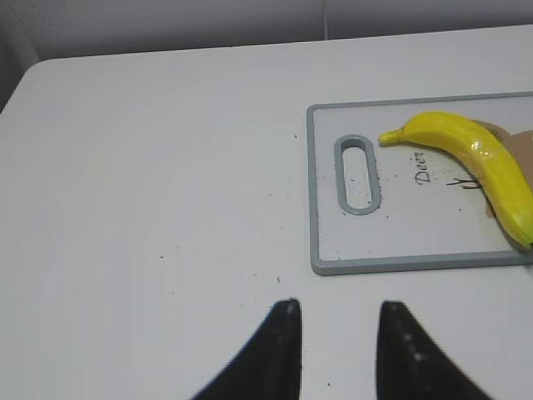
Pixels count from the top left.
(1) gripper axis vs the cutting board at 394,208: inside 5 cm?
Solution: no
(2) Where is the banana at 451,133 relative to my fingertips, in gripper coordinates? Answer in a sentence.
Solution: Shift 11.1 cm right, 3.6 cm down and 36.1 cm forward.
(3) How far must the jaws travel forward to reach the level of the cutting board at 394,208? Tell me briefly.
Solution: Close to 31.5 cm.
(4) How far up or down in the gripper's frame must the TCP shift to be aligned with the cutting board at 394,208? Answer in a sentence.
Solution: It's 9.2 cm down in the gripper's frame.
